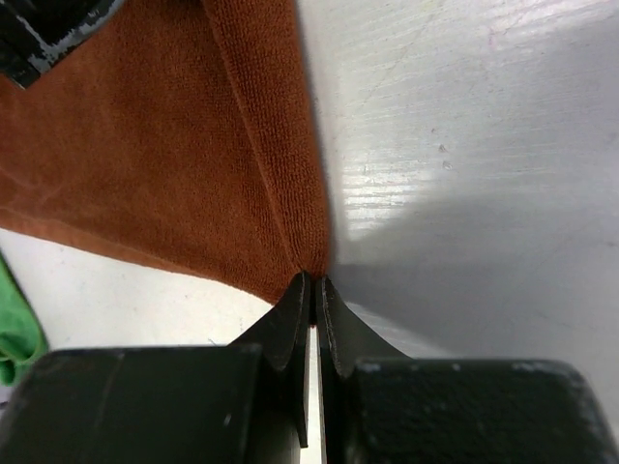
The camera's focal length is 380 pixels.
<question>Measure how far the point at column 454, row 192 and the point at column 507, row 132 are from each other. Use cm.</question>
<answer>about 2.2cm</answer>
<question>Measure how far the point at column 233, row 58 and the point at column 62, row 90 are from each other. Use cm.</question>
<answer>about 12.4cm</answer>
<question>Measure how far the point at column 492, row 240 and the point at column 570, row 87 are from each other. Use cm.</question>
<answer>about 4.3cm</answer>
<question>Tell me the distance from the viewpoint to the point at column 296, row 79. Use cm.</question>
<answer>about 12.3cm</answer>
<question>please estimate depth for the point at column 233, row 58
Use cm.</question>
<answer>about 12.7cm</answer>
